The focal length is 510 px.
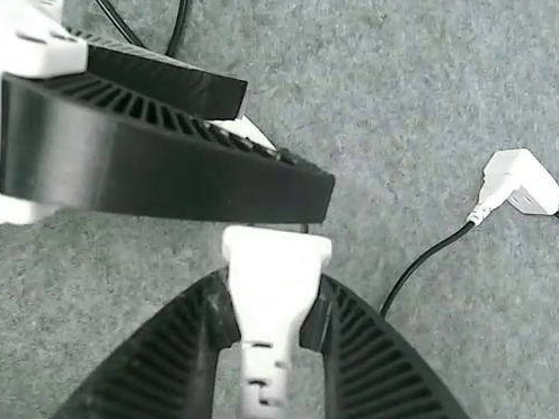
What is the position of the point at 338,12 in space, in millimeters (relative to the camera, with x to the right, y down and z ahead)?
(37, -122, 314)

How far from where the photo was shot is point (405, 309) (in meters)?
0.337

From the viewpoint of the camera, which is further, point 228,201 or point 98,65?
point 98,65

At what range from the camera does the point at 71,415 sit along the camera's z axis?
0.258 feet

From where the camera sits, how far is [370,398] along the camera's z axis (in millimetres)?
89

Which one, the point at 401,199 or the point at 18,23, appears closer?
the point at 18,23

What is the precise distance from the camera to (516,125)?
356 mm

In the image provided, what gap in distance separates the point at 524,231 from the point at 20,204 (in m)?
0.344

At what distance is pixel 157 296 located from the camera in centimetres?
28.9

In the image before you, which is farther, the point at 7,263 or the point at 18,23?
the point at 7,263

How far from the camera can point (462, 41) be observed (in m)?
0.341

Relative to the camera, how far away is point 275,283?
0.357ft

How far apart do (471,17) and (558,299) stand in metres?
0.216

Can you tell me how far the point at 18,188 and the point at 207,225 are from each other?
0.631ft

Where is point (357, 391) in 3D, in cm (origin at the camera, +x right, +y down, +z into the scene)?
(1.4, 3.3, 9.2)

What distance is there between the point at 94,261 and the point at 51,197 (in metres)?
0.188

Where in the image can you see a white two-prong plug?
(273, 275)

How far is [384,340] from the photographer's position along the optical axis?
0.102 m
